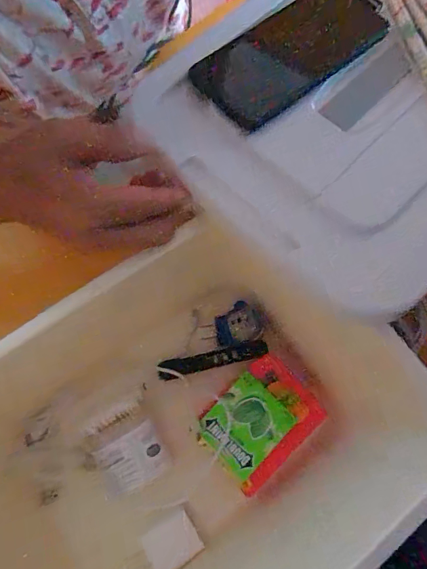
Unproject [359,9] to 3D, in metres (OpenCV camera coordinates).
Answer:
(0.113, -0.213, 0.299)

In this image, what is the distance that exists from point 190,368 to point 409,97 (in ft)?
0.974

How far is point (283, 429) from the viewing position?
344 mm

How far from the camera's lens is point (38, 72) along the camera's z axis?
0.269 metres

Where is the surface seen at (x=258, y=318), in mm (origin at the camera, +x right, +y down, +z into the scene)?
(44, 33, 379)

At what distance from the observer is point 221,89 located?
282 millimetres

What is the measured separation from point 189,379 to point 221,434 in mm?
68

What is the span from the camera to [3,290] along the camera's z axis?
1.872ft

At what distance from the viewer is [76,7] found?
0.245m

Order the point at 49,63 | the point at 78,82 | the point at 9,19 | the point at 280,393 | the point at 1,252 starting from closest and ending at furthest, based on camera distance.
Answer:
the point at 9,19 → the point at 49,63 → the point at 78,82 → the point at 280,393 → the point at 1,252

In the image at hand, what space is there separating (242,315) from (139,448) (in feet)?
0.515

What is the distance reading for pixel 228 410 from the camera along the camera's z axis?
345mm

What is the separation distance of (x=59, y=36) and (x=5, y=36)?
3.7 centimetres

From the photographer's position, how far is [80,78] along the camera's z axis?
30.5cm

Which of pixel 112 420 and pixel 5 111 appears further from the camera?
pixel 112 420

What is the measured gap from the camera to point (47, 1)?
23.0cm

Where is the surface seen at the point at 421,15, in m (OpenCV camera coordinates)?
(0.157, -0.203, 0.292)

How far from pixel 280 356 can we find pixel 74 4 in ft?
1.009

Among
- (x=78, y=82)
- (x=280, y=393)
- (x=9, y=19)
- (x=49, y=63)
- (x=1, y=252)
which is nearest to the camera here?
(x=9, y=19)

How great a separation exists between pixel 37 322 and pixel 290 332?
0.703ft

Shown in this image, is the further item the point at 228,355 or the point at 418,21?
the point at 228,355

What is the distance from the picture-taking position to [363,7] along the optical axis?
0.978ft

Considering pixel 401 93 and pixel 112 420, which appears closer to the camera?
pixel 401 93
